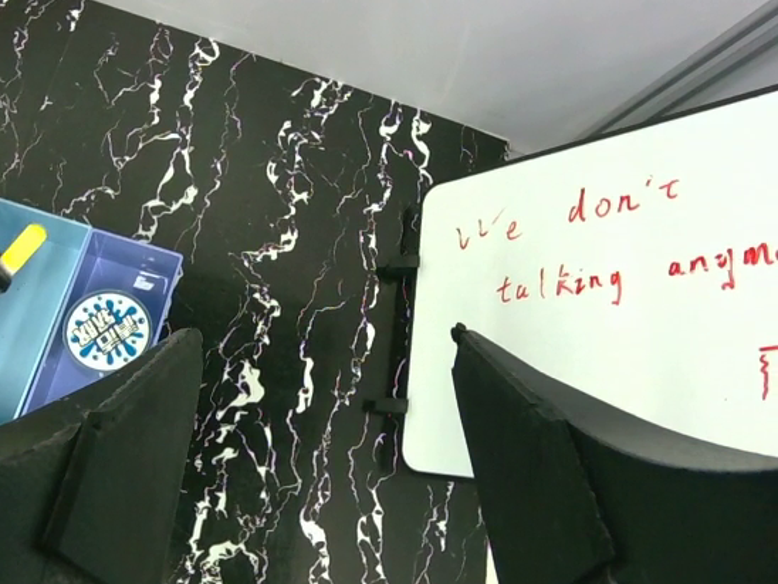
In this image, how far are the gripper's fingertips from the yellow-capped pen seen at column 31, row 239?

The gap is 11.4 in.

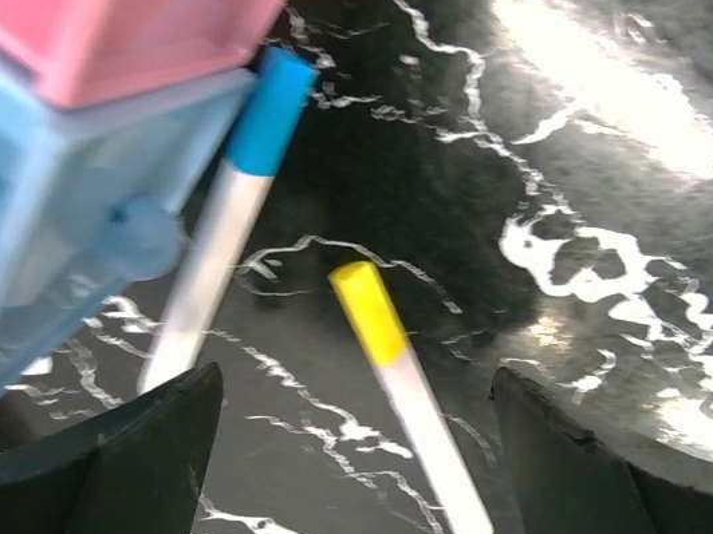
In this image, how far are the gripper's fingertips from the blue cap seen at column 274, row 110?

The gap is 2.9 in.

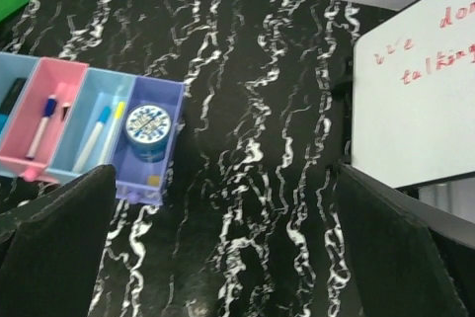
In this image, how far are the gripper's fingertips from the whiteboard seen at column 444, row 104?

The gap is 16.9 in.

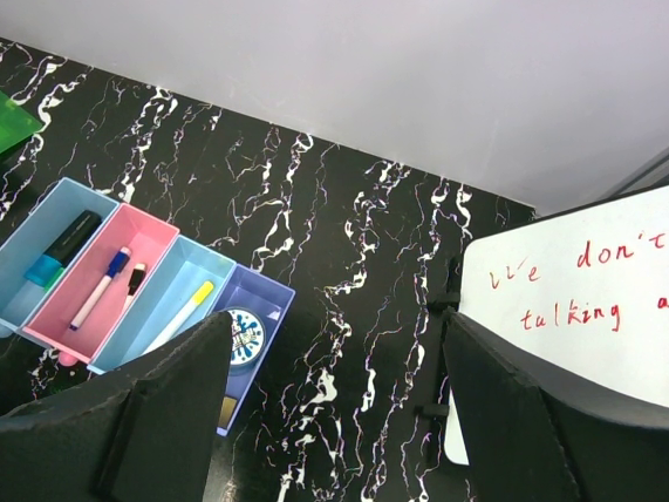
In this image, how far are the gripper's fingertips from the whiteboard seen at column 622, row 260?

The gap is 16.9 in.

